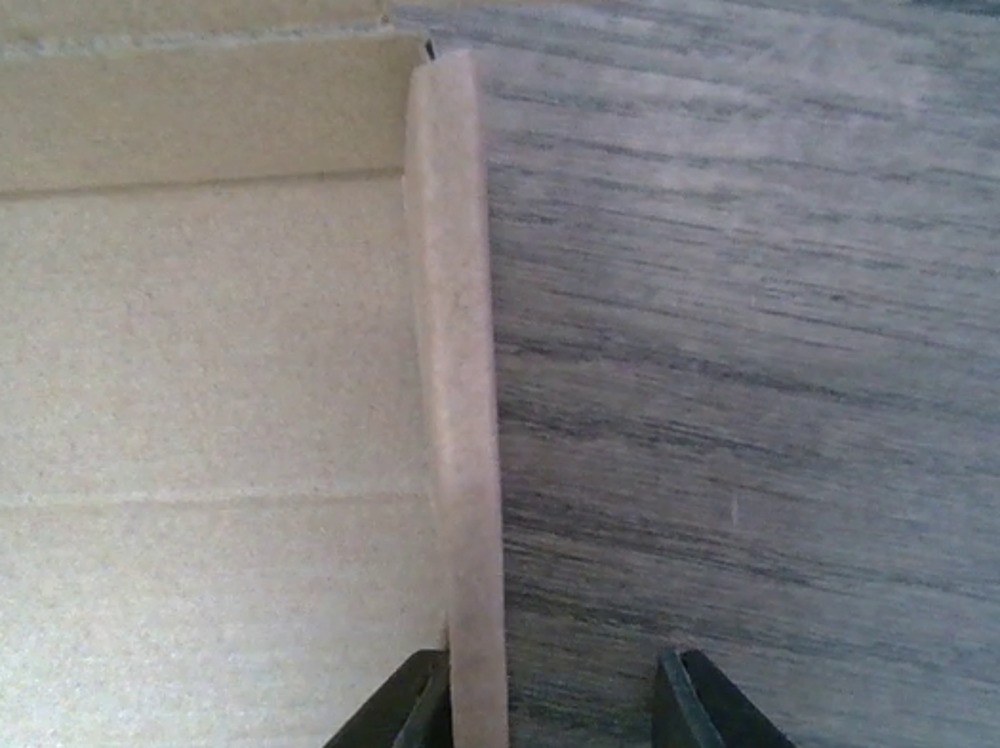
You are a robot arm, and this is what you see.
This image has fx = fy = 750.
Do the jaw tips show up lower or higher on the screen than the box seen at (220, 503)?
Lower.
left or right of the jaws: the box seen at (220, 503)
left
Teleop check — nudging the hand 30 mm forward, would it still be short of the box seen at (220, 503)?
Nope.
